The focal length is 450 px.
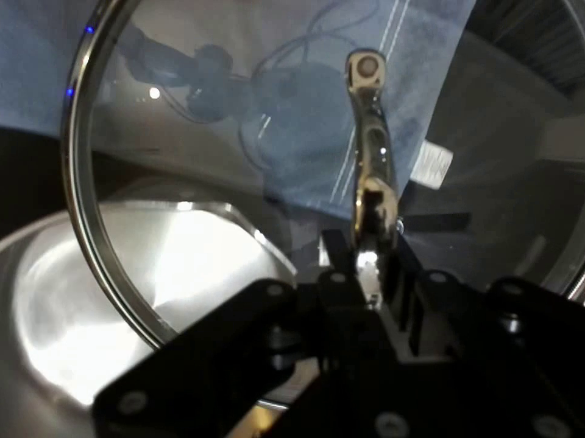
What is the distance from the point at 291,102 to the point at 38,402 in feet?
1.105

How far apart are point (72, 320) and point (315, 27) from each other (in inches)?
12.66

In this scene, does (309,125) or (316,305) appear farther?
(309,125)

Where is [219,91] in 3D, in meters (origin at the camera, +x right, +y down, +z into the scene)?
(-0.058, -0.100, 0.350)

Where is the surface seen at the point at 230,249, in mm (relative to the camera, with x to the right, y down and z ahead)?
(-55, 27, 394)

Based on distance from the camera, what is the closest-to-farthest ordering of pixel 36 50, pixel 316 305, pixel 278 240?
pixel 316 305
pixel 36 50
pixel 278 240

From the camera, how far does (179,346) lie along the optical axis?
0.322ft

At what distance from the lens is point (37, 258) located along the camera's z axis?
1.206 feet

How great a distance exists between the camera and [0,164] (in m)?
0.333

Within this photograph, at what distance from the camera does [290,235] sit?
400 mm

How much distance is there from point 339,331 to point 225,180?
0.292 metres

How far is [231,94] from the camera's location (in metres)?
0.353

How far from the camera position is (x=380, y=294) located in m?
0.151

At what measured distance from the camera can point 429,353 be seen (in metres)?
0.116

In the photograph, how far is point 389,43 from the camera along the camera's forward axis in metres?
0.366

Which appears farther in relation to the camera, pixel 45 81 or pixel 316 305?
pixel 45 81

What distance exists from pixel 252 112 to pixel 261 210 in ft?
0.275

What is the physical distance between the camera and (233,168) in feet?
1.226

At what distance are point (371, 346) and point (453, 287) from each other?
0.147 ft

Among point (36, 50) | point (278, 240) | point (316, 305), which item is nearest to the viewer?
point (316, 305)

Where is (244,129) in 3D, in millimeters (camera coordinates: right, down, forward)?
(-40, -74, 365)

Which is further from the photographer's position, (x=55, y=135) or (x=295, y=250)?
(x=295, y=250)

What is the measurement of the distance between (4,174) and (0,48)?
0.297ft
